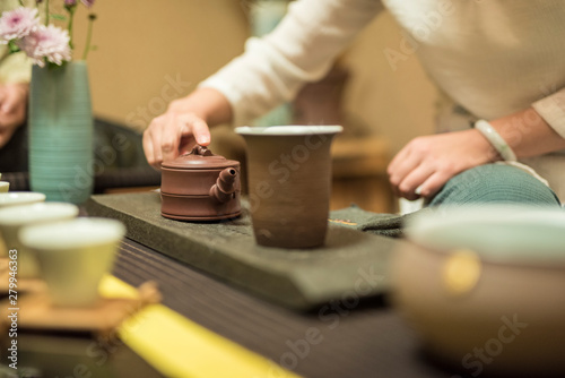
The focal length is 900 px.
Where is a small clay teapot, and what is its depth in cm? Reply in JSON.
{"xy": [200, 187], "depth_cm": 93.9}
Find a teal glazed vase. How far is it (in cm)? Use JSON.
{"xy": [61, 132], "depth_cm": 116.4}
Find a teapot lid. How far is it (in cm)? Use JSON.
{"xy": [199, 160], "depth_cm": 95.3}
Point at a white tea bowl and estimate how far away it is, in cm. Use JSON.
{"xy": [75, 257], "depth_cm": 69.2}
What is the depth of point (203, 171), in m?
0.939
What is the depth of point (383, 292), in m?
0.725
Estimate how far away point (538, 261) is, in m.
0.603
